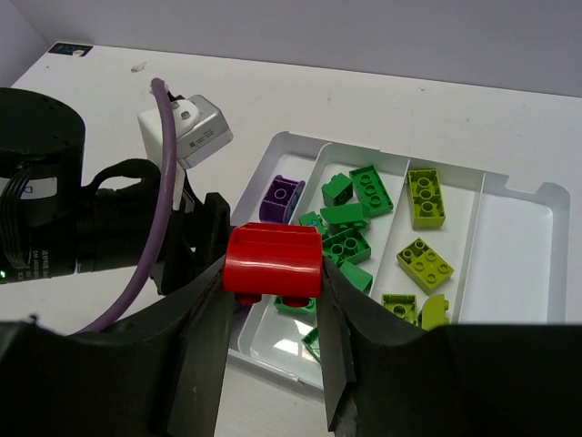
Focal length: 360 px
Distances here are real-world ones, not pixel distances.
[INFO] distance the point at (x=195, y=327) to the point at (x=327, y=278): 48 mm
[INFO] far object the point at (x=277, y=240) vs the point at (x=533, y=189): the point at (x=533, y=189)
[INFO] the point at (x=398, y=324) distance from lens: 79 mm
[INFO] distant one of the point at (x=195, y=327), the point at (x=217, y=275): the point at (x=217, y=275)
